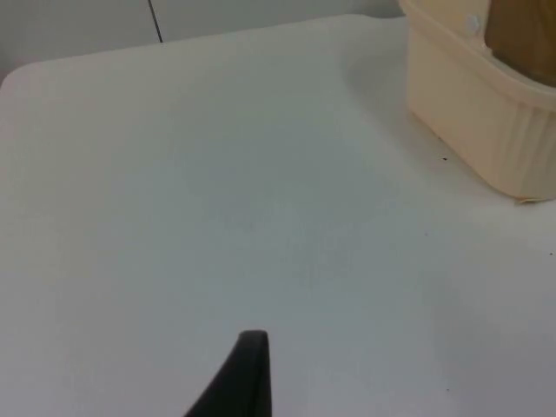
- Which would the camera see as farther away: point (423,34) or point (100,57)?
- point (100,57)
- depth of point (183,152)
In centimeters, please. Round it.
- approx. 59 cm
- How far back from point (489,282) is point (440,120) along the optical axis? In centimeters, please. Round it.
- approx. 11 cm
